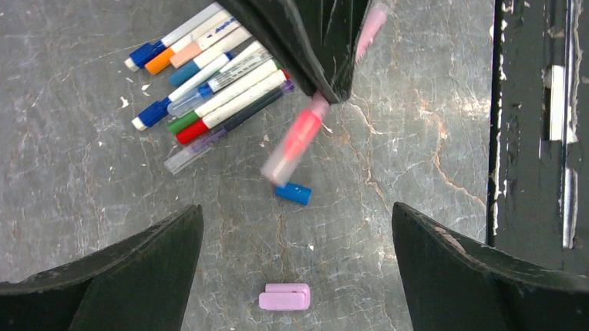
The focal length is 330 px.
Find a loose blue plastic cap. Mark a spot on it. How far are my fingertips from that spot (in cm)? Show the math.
Where the fingertips would meet: pixel (296, 211), depth ≈ 14.9 cm
Loose blue plastic cap: pixel (292, 193), depth ≈ 29.8 cm
Forward = object depth - fingertip depth = 29.8 - 14.9 = 14.9 cm
Right of the fingertips ≈ -0.5 cm
Down from the fingertips ≈ 0.2 cm
Distance = √(forward² + right² + down²) = √(14.9² + (-0.5)² + 0.2²) = 14.9 cm
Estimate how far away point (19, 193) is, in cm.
32.1
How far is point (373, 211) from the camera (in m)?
0.309
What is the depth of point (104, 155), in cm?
32.0
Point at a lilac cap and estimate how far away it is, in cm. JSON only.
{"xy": [284, 297], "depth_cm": 29.2}
